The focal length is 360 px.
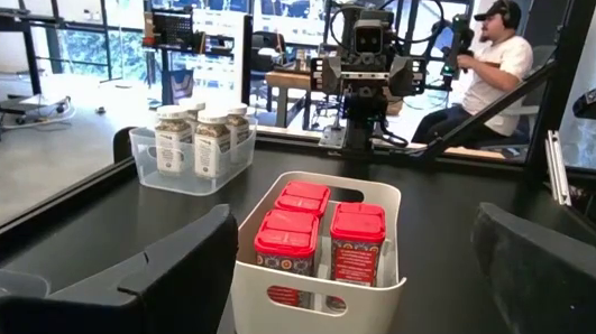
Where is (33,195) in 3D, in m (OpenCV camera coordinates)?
(-1.360, 0.147, 1.946)

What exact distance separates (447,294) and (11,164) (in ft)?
8.95

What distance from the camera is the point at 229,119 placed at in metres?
0.55

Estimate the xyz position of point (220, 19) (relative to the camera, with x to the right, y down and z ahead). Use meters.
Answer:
(-0.528, -1.013, 2.505)

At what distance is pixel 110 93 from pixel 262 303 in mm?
3802

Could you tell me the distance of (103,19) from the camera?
3.08 m

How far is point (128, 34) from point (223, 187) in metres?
3.15

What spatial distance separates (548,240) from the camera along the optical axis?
0.07 meters

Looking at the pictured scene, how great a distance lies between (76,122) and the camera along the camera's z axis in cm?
308.7

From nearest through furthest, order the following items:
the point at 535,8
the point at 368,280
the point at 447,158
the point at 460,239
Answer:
the point at 368,280 < the point at 460,239 < the point at 447,158 < the point at 535,8

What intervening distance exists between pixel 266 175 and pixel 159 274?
465 millimetres

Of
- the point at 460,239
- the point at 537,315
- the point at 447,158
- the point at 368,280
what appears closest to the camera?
the point at 537,315

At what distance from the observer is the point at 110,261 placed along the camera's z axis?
34.5 centimetres

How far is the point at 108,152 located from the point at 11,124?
1.08 metres

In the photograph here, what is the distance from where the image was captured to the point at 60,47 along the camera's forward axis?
3274mm

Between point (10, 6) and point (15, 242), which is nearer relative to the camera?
point (15, 242)

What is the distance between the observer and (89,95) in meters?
3.55

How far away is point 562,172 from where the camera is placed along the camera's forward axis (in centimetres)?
55.1

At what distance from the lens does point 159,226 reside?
1.311ft

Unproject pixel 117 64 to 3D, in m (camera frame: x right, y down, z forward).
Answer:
(-1.570, -0.896, 3.238)

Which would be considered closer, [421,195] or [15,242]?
[15,242]

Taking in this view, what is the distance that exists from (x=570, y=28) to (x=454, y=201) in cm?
38.5

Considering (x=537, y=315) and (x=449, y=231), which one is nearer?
(x=537, y=315)
